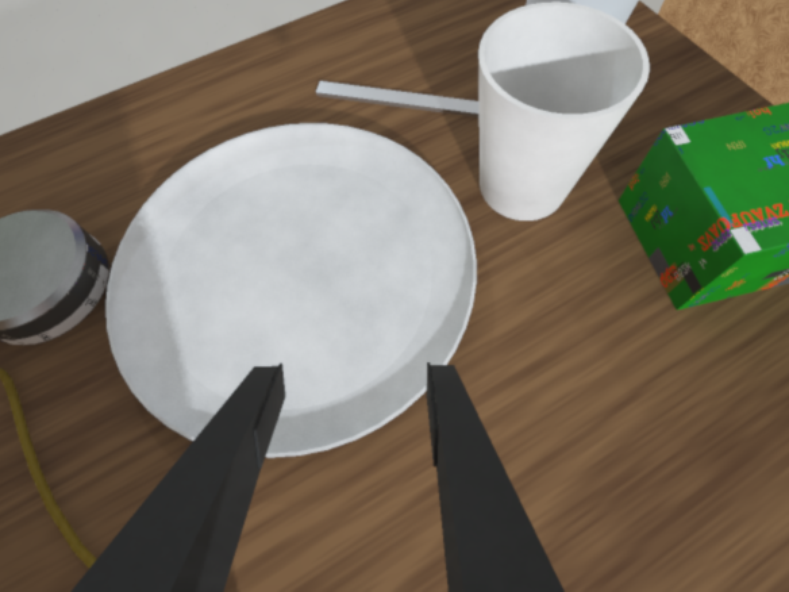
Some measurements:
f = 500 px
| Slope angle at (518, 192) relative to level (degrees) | 83° |
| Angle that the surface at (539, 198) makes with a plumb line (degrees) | 7° |
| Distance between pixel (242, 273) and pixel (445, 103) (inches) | 8 inches |
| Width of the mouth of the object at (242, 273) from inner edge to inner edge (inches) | 9 inches |
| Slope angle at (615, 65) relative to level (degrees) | 83° |
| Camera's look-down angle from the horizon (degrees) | 66° |
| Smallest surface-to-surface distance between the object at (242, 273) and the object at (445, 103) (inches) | 2 inches |
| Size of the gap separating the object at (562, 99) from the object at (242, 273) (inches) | 1 inch |
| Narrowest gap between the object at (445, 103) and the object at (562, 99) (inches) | 1 inch |
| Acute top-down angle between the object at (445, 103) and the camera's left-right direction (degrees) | 12° |
